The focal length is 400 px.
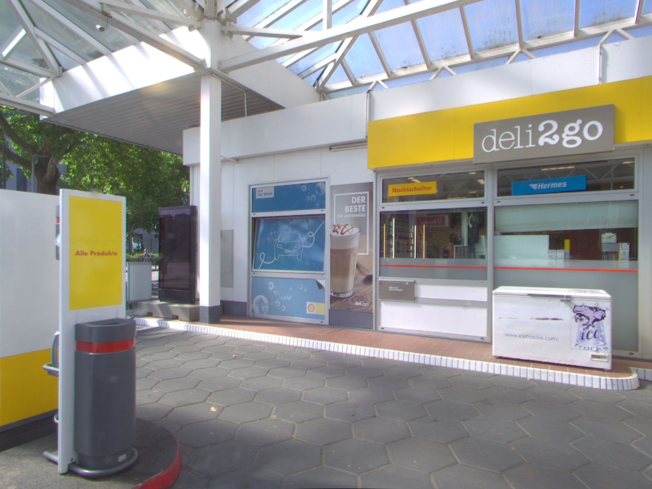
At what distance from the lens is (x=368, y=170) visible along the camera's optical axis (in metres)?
7.36

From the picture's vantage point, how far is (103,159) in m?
25.1

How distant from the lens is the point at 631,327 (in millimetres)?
5310

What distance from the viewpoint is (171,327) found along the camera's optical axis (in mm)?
8190

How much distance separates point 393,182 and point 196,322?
4.84 meters

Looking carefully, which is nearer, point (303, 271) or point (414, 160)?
point (414, 160)

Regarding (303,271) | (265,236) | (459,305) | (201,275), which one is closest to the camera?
(459,305)

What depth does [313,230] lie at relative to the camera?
8.08 m

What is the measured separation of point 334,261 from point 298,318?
1.38 meters

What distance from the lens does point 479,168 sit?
641 centimetres

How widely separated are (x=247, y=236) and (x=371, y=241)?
2952mm

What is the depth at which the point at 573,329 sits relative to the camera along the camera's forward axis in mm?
4901

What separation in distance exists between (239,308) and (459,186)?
550cm

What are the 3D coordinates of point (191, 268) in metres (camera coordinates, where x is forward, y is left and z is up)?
(8.69, 2.87, -0.49)

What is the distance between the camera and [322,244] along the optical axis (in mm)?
7947

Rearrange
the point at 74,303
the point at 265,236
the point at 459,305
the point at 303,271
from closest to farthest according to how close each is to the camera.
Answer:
the point at 74,303 < the point at 459,305 < the point at 303,271 < the point at 265,236

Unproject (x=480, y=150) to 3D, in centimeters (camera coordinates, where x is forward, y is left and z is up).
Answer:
(602, -235, 137)

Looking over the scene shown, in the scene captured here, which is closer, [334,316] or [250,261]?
[334,316]

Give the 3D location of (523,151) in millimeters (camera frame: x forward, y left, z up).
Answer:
(5716, -2870, 1294)

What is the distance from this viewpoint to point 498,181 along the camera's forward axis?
20.2 feet

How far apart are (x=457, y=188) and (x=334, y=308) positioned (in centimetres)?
390

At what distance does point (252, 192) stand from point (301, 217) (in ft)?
4.40

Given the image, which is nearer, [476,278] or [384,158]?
[476,278]
